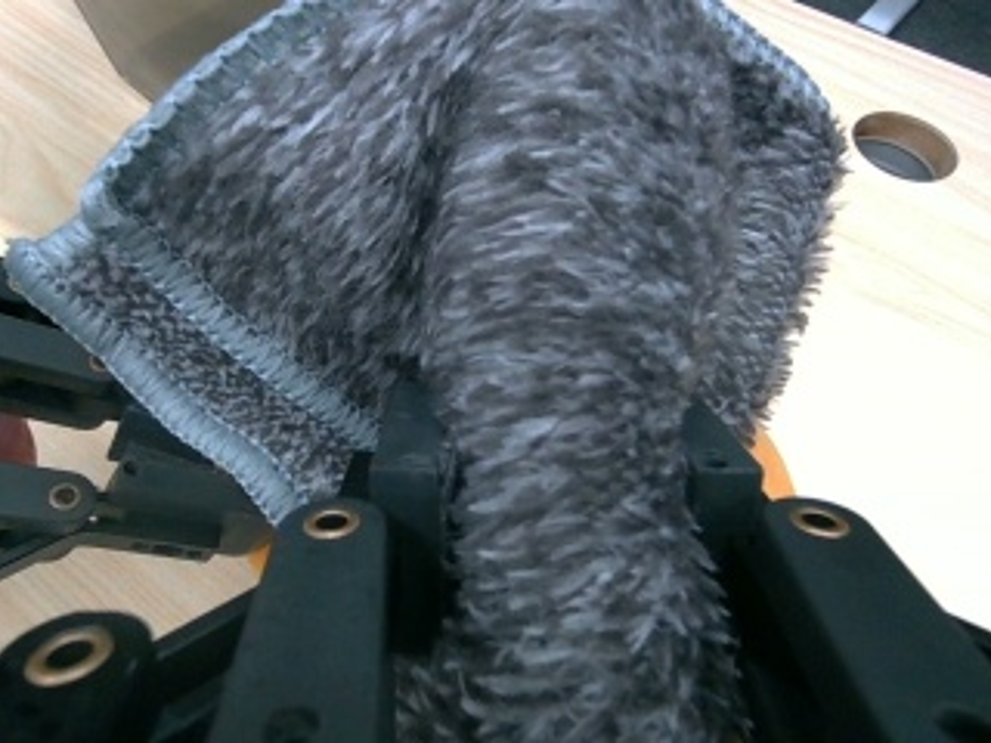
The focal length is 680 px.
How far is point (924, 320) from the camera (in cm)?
27.2
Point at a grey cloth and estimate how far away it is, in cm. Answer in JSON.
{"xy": [562, 233], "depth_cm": 8.0}
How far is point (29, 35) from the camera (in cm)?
34.4
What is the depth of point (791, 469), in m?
0.236
